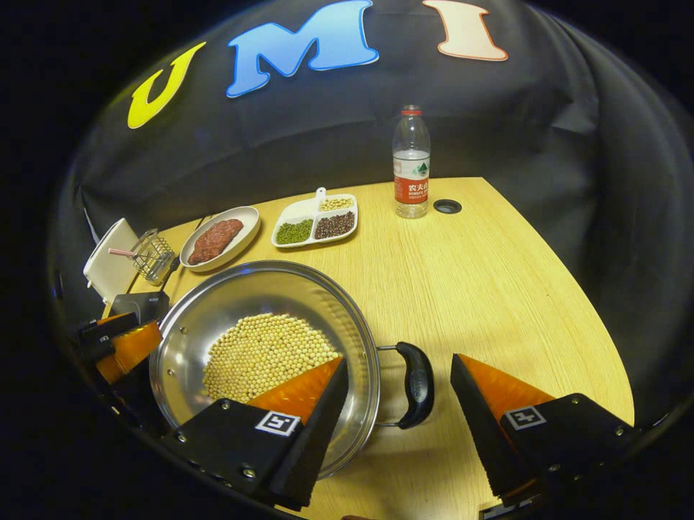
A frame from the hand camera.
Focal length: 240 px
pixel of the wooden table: x=492, y=288
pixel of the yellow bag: Yellow bag not visible.
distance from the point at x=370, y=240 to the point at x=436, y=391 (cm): 27
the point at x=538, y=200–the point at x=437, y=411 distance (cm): 63
